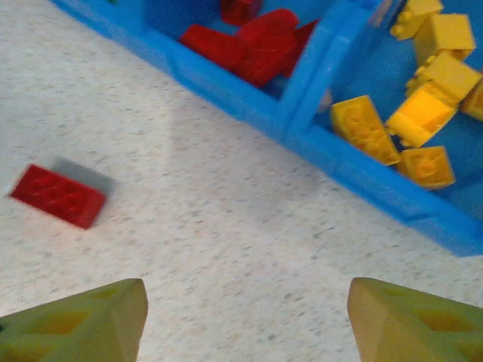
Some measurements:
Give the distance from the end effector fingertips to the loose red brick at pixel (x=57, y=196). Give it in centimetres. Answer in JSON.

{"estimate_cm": 20.3}

